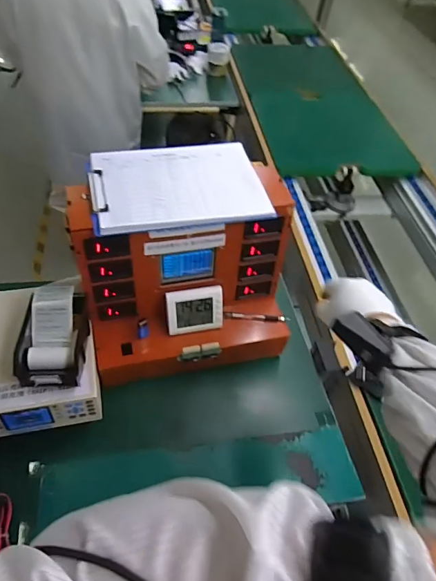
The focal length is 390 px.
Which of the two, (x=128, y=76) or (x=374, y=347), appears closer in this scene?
(x=374, y=347)

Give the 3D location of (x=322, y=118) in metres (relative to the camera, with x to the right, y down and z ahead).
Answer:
(0.404, -0.669, 1.686)

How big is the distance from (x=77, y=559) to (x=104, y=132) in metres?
1.462

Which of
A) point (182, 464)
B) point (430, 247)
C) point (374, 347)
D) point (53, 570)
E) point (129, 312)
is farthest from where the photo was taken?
point (430, 247)

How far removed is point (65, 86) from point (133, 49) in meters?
0.259

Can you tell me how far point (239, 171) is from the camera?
77.1 centimetres

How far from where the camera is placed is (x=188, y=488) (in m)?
0.254

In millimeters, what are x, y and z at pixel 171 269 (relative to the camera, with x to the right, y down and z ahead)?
(-93, -38, 764)

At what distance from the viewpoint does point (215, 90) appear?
1.841 m

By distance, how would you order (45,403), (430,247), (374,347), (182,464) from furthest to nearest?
1. (430,247)
2. (182,464)
3. (45,403)
4. (374,347)

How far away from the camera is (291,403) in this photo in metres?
0.839

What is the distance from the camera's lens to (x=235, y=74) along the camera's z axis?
5.998 feet

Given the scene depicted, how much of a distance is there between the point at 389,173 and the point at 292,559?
145.6cm

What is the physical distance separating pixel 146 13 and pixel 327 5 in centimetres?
141.6

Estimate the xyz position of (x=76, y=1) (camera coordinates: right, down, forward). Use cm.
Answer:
(-39.8, -79.3, 115.4)

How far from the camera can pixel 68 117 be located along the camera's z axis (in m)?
1.420

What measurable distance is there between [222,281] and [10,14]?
1066mm

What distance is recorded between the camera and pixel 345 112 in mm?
1649

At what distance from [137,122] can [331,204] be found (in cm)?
76.0

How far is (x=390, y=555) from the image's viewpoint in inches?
7.32

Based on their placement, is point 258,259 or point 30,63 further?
point 30,63

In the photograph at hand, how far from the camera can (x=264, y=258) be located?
32.04 inches

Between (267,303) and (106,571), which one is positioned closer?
(106,571)
